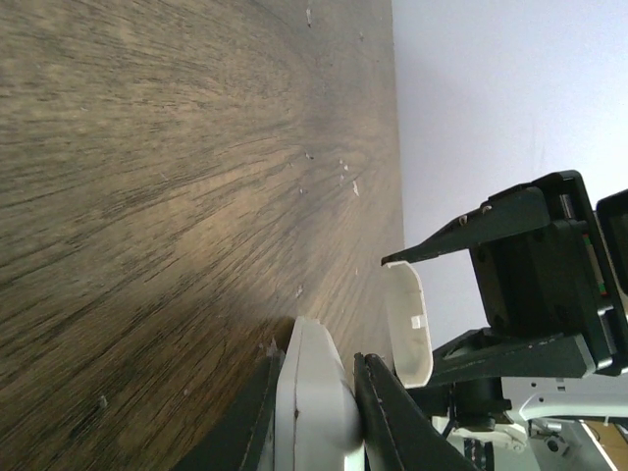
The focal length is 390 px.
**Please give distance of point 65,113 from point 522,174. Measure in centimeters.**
77.5 centimetres

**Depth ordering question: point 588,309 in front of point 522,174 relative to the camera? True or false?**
True

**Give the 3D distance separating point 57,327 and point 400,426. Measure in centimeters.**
6.5 centimetres

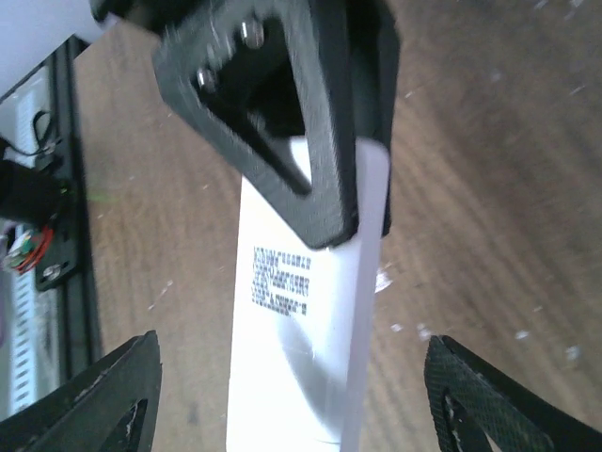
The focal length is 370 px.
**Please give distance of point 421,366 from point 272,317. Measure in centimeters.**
13.8 centimetres

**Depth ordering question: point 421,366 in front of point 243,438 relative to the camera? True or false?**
False

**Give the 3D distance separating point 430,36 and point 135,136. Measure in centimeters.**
32.0 centimetres

